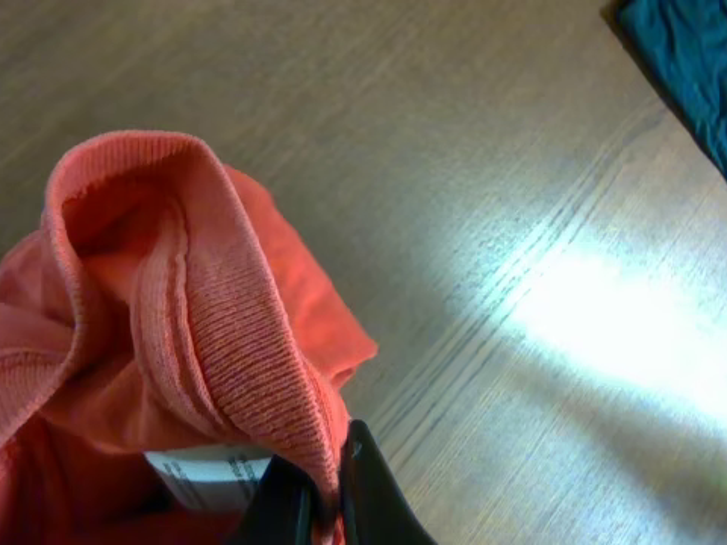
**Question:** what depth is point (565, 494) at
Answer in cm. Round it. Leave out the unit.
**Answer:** 34

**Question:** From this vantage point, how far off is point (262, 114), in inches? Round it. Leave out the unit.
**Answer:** 11

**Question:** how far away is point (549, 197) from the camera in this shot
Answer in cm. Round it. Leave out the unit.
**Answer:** 35

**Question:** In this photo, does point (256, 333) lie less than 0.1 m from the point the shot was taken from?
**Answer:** Yes.

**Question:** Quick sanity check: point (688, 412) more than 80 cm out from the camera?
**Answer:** No.

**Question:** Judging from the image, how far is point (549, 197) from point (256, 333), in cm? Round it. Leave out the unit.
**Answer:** 32

